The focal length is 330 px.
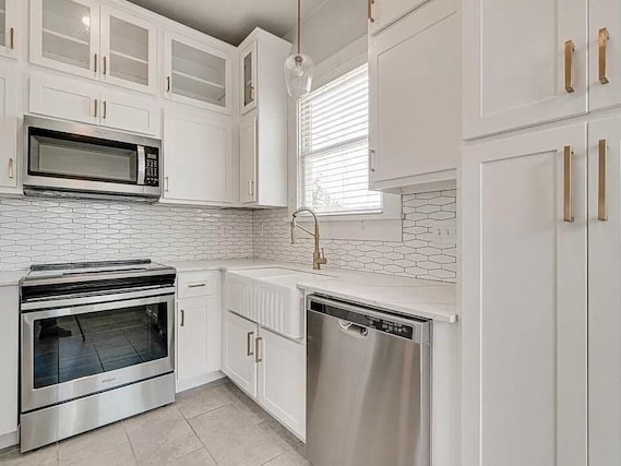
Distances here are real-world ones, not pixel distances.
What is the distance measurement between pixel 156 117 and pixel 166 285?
128 cm

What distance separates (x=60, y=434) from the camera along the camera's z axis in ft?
6.28

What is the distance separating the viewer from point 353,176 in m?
2.40

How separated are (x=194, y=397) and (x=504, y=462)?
2.10m

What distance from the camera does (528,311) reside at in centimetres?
96

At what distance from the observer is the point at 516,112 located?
0.98 m

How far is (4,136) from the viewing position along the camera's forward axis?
200cm

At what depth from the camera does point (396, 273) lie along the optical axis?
2096 millimetres

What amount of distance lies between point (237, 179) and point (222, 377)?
1.69 metres

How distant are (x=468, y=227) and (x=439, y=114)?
2.01ft

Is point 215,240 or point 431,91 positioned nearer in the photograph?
point 431,91

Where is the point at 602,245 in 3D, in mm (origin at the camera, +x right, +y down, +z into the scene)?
(722, 30, 834)

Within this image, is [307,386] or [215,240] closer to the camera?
[307,386]

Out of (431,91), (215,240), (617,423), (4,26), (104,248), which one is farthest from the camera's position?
(215,240)

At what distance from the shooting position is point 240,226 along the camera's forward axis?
3.41 m

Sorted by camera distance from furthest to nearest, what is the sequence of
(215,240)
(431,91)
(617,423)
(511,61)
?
(215,240), (431,91), (511,61), (617,423)

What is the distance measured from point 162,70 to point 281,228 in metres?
1.59

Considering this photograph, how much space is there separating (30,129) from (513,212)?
8.52ft

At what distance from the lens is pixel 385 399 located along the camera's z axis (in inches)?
53.1

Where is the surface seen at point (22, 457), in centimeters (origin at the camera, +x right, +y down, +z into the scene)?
(-157, 123, 181)

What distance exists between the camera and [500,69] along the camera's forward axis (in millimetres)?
1021

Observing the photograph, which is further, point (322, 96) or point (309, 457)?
point (322, 96)

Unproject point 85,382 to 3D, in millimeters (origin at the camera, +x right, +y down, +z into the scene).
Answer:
(-1370, 911, 2019)
